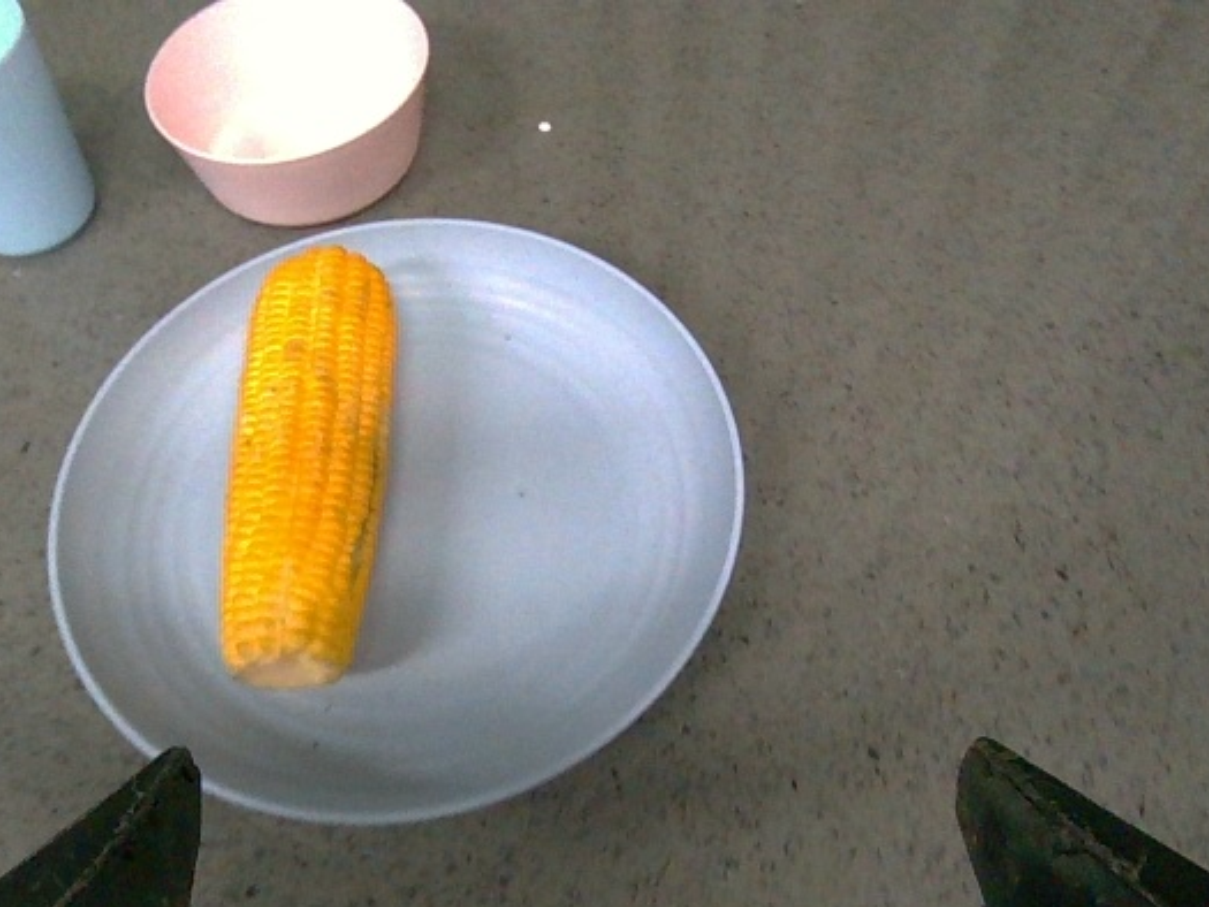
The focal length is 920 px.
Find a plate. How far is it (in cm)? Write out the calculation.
Position in the image: (563, 519)
Edge pixels: (83, 678), (707, 366)
Size in pixels = sqrt((707 - 83)^2 + (678 - 366)^2) = 698 px
Real size: about 21.8 cm
Depth = focal length * real size / size in pixels = 920 * 21.8 / 698 = 28.7 cm
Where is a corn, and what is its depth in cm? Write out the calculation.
Position in the image: (307, 470)
Edge pixels: (231, 459), (384, 475)
Size in pixels = sqrt((384 - 231)^2 + (475 - 459)^2) = 154 px
Real size: about 4.7 cm
Depth = focal length * real size / size in pixels = 920 * 4.7 / 154 = 28.1 cm
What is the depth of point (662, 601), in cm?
28.2
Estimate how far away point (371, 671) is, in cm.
29.0
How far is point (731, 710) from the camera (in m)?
0.279
